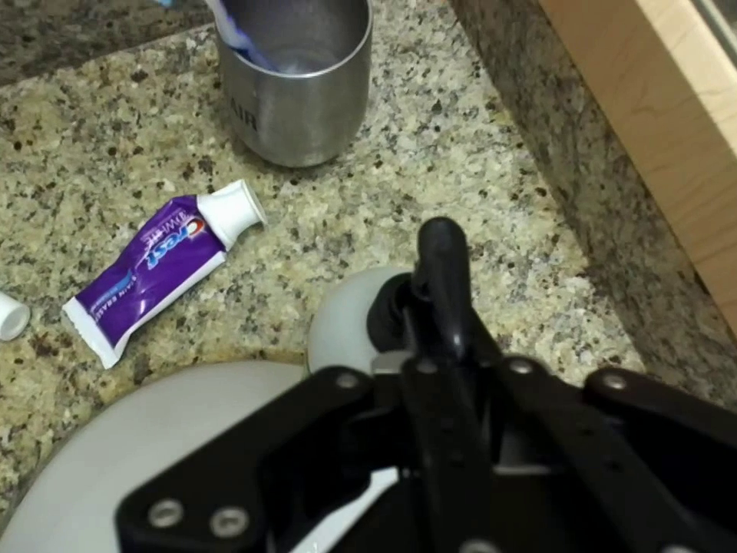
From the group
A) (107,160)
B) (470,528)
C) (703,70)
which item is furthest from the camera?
(107,160)

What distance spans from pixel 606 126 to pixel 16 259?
0.358m

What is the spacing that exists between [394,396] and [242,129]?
0.239 meters

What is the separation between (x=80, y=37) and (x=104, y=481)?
0.283 m

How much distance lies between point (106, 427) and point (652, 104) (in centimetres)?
34.4

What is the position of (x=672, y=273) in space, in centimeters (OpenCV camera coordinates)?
(16.3, -0.2, 31.1)

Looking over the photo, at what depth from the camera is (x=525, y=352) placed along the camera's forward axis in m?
0.357

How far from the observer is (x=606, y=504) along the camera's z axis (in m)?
0.080

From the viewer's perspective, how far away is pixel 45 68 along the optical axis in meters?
0.374

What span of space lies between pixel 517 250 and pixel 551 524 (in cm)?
30.4

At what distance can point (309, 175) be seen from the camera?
0.372m

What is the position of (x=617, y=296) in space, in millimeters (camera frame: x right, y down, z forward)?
(156, 12, 361)

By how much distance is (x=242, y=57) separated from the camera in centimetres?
26.6

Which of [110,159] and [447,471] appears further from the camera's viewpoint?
[110,159]

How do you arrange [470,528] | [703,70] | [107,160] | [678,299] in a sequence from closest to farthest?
[470,528] → [703,70] → [678,299] → [107,160]

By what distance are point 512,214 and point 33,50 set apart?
332mm

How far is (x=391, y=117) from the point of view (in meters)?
0.393

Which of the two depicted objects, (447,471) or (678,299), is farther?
(678,299)

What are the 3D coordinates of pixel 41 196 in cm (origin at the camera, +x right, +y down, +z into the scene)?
(-21.0, -5.1, 35.2)

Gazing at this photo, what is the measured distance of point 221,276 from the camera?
0.347 meters

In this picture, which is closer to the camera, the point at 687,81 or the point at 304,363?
the point at 687,81

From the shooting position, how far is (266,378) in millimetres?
340

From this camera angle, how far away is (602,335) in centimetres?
36.5
